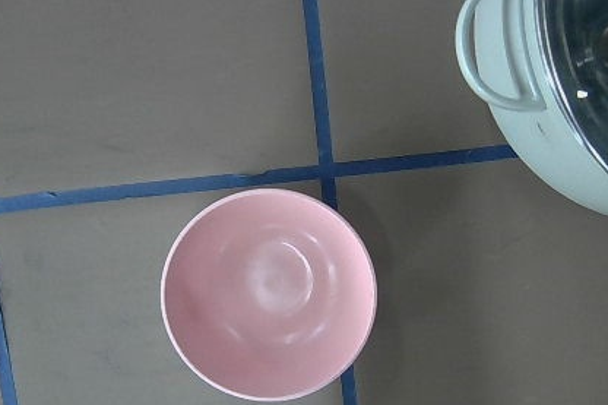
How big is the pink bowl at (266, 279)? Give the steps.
True size ≈ 13.3 cm
Opposite edges: (161, 294), (374, 294)
Size in the image = 374 − 161 = 213 px
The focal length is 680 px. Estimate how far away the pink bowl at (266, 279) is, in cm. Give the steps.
Depth = focal length × true size / size in the image = 680 × 13.3 / 213 = 42.5 cm
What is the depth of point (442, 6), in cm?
45.4
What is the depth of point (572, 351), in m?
0.486
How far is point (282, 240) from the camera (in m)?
0.460
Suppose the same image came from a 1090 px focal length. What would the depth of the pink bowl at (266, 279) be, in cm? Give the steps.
Depth = focal length × true size / size in the image = 1090 × 13.3 / 213 = 68.1 cm
